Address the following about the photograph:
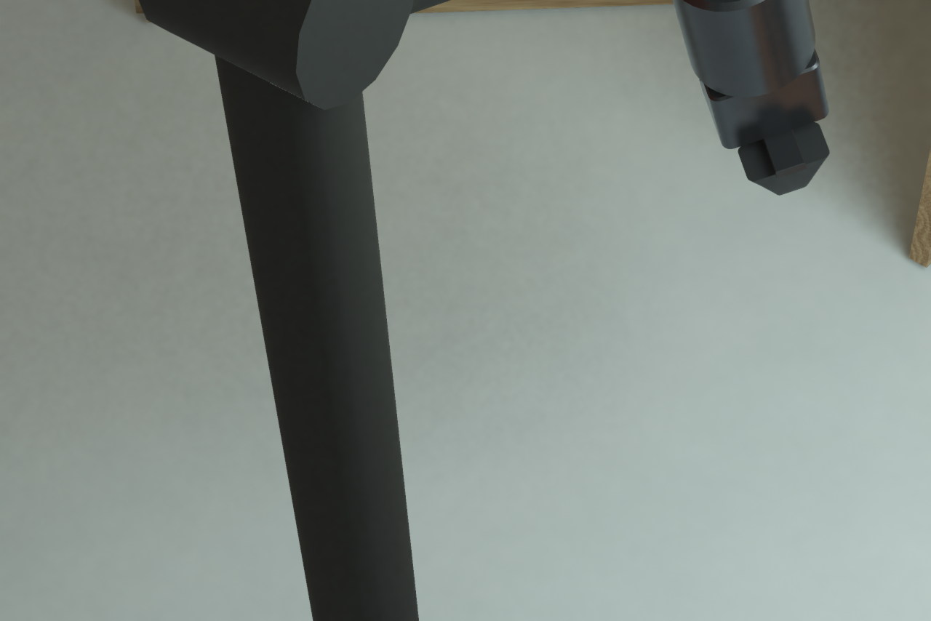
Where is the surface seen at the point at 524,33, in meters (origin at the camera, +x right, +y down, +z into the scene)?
(0.044, -0.208, 1.664)

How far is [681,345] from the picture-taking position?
144.8 cm

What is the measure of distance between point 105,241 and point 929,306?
1.827 ft

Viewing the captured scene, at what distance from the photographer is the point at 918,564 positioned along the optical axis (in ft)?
4.349

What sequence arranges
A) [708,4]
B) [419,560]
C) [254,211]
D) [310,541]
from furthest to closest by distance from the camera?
[419,560]
[708,4]
[310,541]
[254,211]

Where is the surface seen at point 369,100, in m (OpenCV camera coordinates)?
(-0.070, -0.153, 1.614)

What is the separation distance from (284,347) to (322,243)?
0.065 meters

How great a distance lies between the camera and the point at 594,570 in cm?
132.5

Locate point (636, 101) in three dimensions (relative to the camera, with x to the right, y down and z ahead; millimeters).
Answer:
(124, -152, 1611)

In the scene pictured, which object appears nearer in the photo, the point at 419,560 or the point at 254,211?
the point at 254,211

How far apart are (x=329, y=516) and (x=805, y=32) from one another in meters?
0.356

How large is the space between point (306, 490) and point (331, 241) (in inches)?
6.14

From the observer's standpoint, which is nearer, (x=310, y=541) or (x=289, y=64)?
(x=289, y=64)

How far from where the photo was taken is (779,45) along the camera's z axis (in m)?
1.072

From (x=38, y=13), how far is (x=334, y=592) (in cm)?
84.9

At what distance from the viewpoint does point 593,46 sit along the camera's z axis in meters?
1.654

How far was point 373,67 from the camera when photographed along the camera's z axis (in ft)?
2.401

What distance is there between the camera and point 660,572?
4.341 feet

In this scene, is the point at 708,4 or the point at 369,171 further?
the point at 708,4

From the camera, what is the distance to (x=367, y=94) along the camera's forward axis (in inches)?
63.72

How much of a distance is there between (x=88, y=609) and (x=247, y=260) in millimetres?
296

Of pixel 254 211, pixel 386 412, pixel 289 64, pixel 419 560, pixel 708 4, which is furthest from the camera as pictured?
pixel 419 560

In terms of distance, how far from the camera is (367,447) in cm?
88.4
